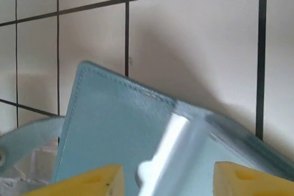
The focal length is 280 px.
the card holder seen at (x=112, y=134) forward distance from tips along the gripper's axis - 2.5 inches
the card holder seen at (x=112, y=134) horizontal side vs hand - left
